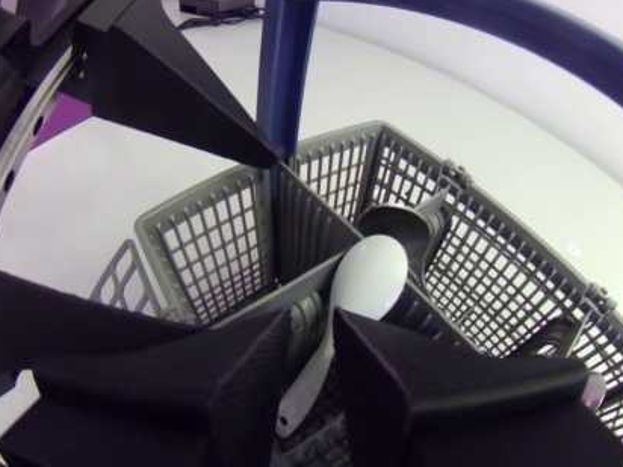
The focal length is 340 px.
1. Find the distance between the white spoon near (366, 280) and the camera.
around 12.7 cm
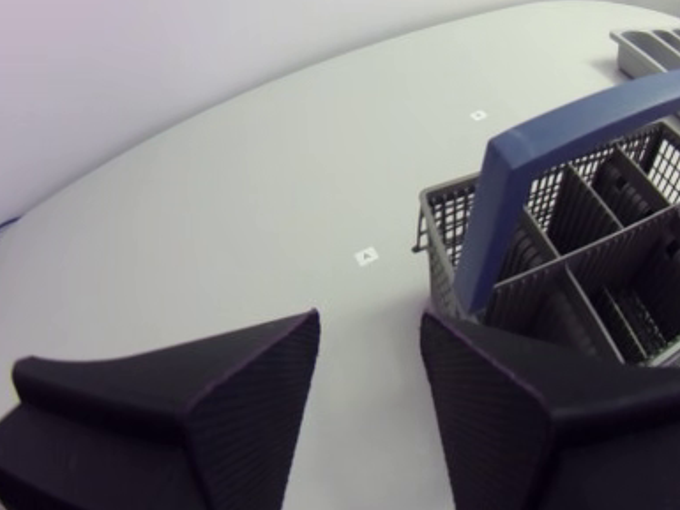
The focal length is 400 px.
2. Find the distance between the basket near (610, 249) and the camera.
around 19.5 cm
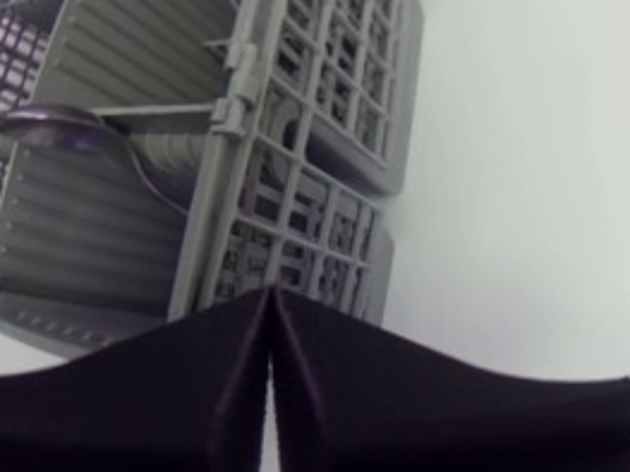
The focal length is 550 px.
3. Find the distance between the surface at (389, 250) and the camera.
around 20.4 cm
